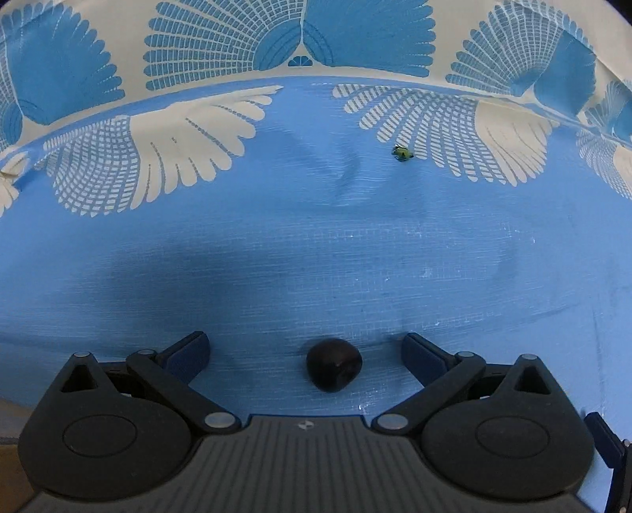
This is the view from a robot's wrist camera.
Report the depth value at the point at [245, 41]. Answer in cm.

19.2 cm.

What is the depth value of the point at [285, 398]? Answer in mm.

136 mm.

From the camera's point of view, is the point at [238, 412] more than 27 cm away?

No.

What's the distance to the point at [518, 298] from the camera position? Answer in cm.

15.5 cm.

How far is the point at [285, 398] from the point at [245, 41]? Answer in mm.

265 mm.

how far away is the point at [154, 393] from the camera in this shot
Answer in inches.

2.7 in.

